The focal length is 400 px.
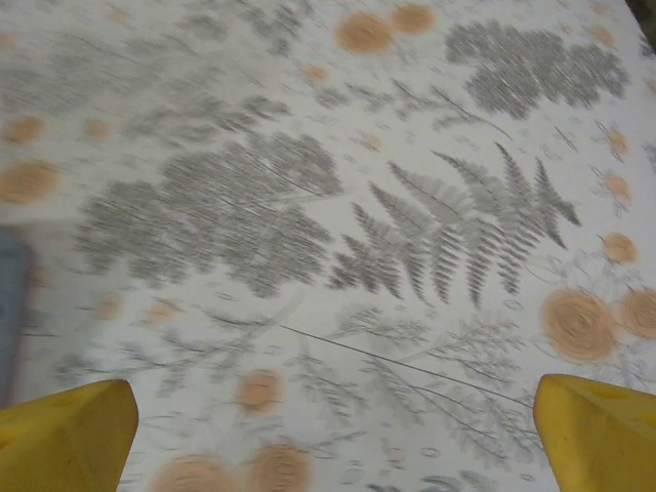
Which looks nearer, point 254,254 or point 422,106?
point 254,254

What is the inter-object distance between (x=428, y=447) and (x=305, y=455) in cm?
6.0

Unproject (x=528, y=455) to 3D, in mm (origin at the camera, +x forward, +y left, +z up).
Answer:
(194, -97, -103)

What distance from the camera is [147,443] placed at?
190 millimetres

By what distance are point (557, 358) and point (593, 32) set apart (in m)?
0.252

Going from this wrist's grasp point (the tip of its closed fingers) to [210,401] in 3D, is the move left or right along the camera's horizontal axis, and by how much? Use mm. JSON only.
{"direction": "left", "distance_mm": 61}

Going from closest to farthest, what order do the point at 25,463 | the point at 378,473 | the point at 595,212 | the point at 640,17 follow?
the point at 25,463 → the point at 378,473 → the point at 595,212 → the point at 640,17

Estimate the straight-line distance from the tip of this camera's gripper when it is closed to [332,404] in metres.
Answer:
0.115

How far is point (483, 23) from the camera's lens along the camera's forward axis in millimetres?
300

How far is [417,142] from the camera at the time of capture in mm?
258

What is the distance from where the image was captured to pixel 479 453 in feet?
0.635

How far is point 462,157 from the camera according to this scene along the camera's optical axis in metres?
0.255

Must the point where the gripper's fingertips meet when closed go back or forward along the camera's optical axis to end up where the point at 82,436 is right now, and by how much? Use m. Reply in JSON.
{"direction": "back", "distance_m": 0.018}

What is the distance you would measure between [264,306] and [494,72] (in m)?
0.228

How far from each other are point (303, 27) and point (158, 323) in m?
0.228

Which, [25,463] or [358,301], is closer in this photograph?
[25,463]

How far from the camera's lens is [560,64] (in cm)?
28.8

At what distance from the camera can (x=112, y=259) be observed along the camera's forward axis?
222 millimetres

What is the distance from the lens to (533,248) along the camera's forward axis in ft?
0.768

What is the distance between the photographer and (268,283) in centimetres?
22.0

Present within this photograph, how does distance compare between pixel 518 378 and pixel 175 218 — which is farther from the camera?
pixel 175 218

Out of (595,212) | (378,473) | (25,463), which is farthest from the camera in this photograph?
(595,212)

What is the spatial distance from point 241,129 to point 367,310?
0.458 ft

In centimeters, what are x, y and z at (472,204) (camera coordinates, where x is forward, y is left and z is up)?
(24.3, -8.6, 2.5)

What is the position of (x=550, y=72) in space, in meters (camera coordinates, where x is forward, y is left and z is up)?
(0.285, -0.158, 0.125)

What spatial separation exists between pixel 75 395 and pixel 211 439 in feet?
0.410

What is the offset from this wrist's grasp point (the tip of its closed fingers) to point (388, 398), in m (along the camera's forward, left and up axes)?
(0.108, -0.028, -0.041)
